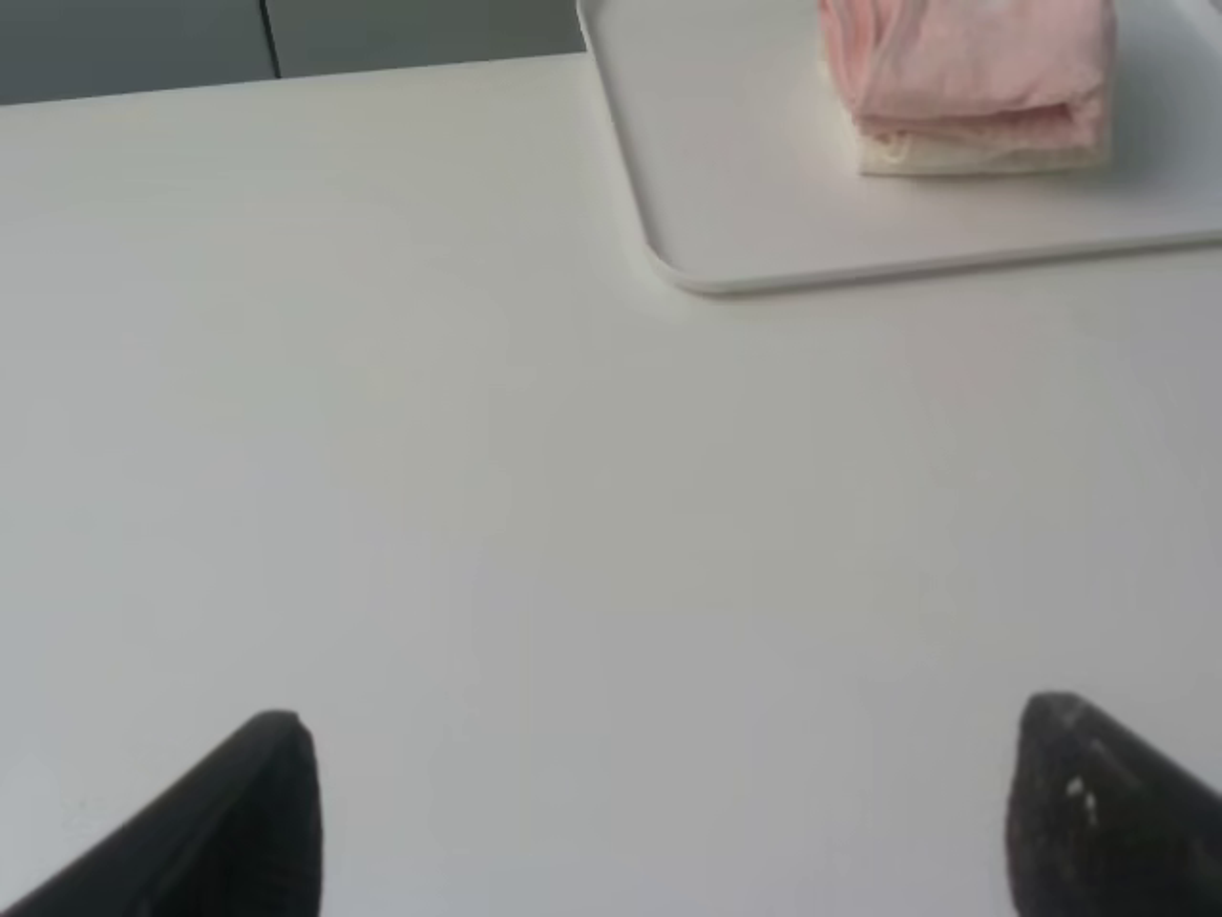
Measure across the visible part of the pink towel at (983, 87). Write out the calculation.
True size ≈ 12.8 cm
Endpoints: (835, 87), (1110, 87)
Apparent size = 1110 − 835 = 275 px
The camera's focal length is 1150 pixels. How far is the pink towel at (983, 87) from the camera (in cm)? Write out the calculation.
Depth = focal length × true size ÷ apparent size = 1150 × 12.8 ÷ 275 = 53.5 cm
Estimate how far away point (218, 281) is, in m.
0.535
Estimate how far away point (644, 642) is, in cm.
43.1
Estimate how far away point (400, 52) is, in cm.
72.0
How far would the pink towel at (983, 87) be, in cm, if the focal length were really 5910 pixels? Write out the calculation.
Depth = focal length × true size ÷ apparent size = 5910 × 12.8 ÷ 275 = 275.1 cm
